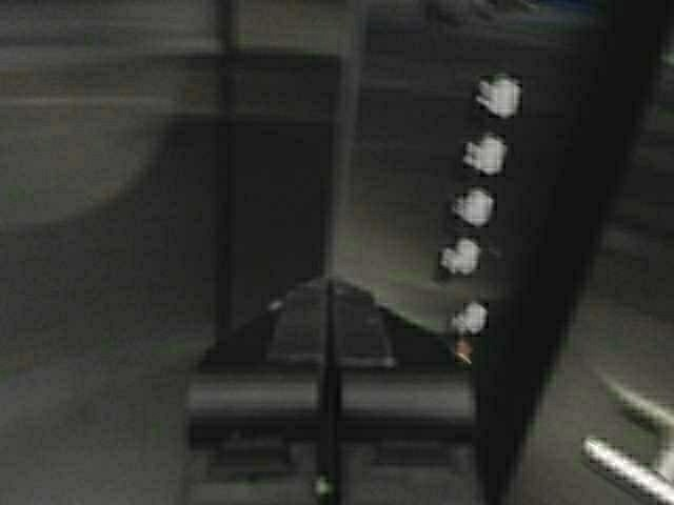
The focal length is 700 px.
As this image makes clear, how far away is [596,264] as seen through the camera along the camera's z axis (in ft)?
1.657

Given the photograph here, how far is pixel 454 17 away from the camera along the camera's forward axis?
28.6 centimetres

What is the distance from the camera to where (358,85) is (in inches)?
10.30

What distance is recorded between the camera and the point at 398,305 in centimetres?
38.1
